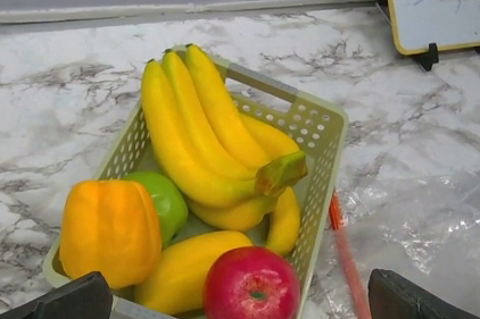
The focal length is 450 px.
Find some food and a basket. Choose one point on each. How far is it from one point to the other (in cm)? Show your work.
Food: pixel (110, 225), depth ~ 32.4 cm
Basket: pixel (313, 122), depth ~ 51.0 cm
Difference across the image ~ 20.6 cm
Depth difference = 51.0 - 32.4 = 18.6 cm
Straight-line distance = sqrt(difference across the image**2 + depth difference**2) = sqrt(20.6**2 + 18.6**2) = 27.8 cm
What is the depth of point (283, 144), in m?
0.498
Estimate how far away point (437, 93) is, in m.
0.681
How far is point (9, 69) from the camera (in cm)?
51.1
